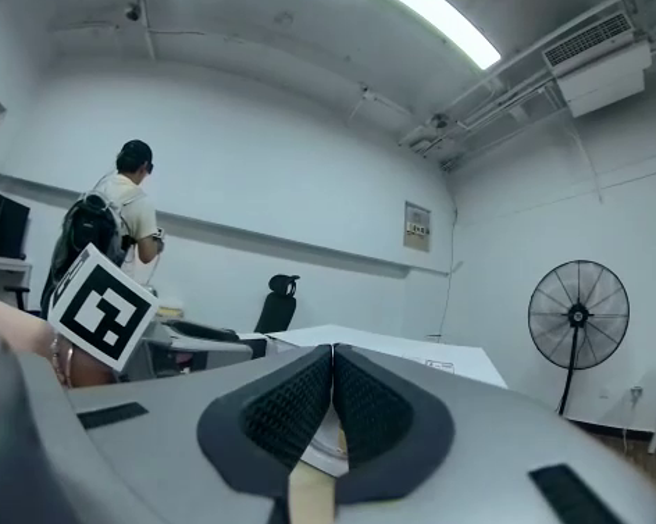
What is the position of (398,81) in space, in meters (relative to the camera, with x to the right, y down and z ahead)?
(0.750, -1.916, 1.685)

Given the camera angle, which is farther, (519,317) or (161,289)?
(519,317)

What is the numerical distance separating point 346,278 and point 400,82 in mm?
2210

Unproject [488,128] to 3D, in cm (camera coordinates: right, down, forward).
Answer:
(208.1, -166.7, 194.7)

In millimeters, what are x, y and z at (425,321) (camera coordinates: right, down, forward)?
(1229, 780, 2493)

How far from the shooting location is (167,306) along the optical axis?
1497 millimetres

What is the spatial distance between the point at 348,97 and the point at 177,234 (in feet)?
7.070

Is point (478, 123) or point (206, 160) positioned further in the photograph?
point (478, 123)

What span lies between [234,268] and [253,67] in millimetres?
1990

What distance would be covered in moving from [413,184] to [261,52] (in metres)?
2.247

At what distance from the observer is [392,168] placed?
2.280 meters

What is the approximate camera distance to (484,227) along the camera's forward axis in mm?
2225

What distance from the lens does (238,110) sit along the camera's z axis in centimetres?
158.8

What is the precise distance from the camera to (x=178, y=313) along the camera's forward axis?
4.946 feet

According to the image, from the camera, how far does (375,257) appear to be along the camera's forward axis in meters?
2.147

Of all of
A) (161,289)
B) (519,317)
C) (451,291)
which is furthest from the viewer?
(451,291)

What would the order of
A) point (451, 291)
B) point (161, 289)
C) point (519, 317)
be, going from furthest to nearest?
point (451, 291), point (519, 317), point (161, 289)

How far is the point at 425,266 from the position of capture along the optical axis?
2436 millimetres

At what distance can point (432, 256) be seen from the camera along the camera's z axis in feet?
8.181

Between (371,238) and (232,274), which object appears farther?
(371,238)

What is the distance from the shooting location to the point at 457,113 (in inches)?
72.22

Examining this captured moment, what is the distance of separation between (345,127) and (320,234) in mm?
1273

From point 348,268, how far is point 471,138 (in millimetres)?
2439
